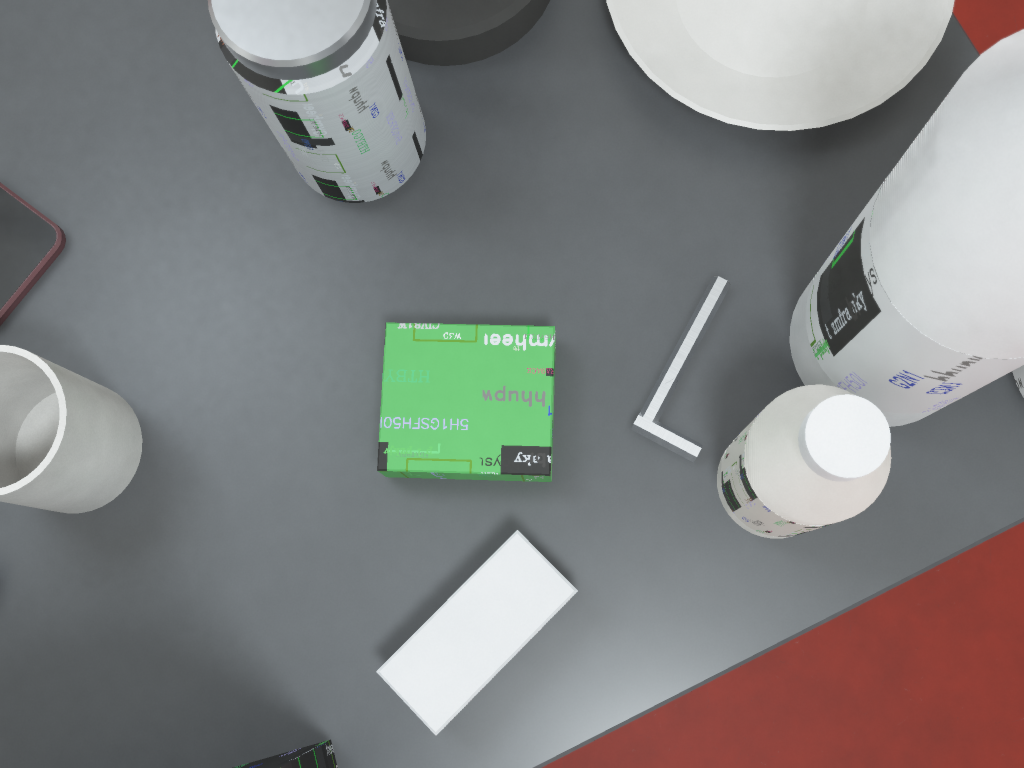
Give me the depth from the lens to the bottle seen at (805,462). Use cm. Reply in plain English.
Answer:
The distance from the camera to the bottle seen at (805,462) is 41.1cm.
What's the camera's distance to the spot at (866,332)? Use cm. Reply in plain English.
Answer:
Seen from the camera, the spot at (866,332) lies at a depth of 44.1cm.
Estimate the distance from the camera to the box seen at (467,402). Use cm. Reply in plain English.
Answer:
The box seen at (467,402) lies at roughly 53.3cm from the camera.
